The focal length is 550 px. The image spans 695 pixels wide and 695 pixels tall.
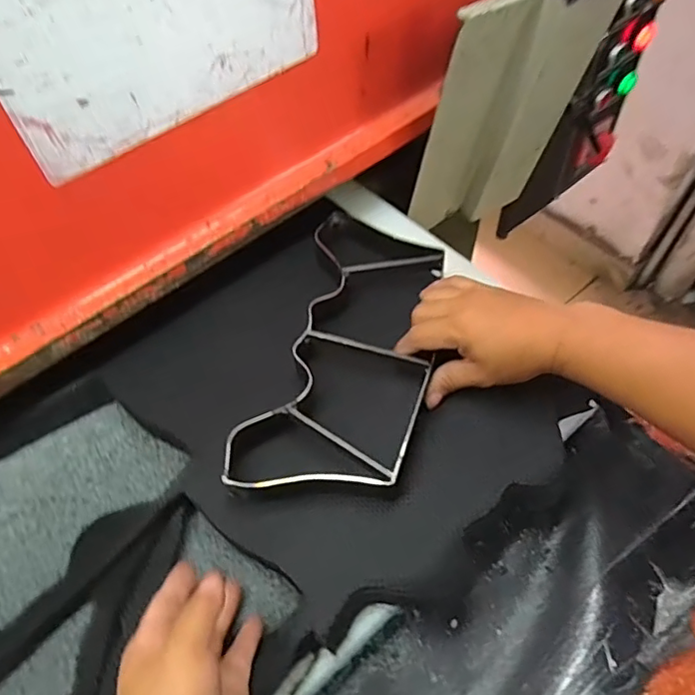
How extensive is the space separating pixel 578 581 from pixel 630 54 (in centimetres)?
65.5

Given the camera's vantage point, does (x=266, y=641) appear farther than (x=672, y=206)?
No

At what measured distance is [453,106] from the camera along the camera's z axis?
537mm

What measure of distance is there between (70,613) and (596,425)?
0.457m

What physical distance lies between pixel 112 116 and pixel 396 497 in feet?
1.135

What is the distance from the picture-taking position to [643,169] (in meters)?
1.538

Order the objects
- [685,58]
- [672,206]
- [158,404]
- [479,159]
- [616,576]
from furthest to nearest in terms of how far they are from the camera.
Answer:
[672,206] → [685,58] → [479,159] → [158,404] → [616,576]

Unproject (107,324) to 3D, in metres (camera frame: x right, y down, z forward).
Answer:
(-0.204, -0.020, 0.472)

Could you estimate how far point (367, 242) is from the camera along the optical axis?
1.830 ft

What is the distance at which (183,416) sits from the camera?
1.565 feet

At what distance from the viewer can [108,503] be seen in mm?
455

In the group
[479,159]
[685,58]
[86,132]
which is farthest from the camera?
[685,58]

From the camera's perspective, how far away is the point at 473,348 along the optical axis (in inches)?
16.60

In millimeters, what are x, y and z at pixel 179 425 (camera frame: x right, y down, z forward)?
(-143, 67, 471)

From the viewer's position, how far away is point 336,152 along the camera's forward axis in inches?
21.84

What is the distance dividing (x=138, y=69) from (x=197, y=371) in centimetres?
24.6

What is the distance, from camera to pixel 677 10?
120.6 cm

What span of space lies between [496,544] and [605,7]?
49.2cm

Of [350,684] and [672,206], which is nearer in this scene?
[350,684]

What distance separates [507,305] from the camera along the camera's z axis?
1.382 ft

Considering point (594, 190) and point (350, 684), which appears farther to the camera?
point (594, 190)

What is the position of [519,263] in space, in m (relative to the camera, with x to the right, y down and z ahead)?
(0.624, -0.306, 2.011)

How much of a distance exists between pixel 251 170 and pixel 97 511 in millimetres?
340
